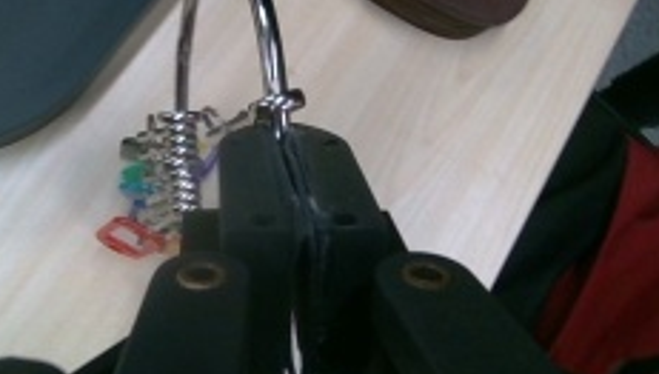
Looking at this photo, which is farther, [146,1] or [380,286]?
[146,1]

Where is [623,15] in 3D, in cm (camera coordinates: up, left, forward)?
(10.5, -17.5, 40.2)

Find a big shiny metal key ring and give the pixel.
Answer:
(229,21)

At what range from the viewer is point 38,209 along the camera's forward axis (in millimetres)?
251

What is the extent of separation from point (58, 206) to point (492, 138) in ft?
0.747

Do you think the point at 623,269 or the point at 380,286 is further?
the point at 623,269

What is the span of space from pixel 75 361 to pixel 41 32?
5.71 inches

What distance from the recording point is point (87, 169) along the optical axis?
0.261 meters

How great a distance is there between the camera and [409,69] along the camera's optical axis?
33.5 centimetres

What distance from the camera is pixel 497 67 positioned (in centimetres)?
35.9

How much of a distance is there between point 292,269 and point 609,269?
37.6 cm

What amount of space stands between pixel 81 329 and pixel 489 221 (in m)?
0.212

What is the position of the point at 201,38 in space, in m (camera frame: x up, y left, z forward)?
(0.072, 0.062, 0.289)

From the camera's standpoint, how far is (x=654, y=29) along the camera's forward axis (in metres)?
1.457

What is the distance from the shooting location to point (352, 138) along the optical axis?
317 millimetres

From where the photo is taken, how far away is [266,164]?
0.098 meters

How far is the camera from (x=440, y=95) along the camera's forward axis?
0.341 meters

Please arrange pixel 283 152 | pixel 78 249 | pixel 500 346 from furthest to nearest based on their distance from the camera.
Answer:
pixel 78 249, pixel 283 152, pixel 500 346
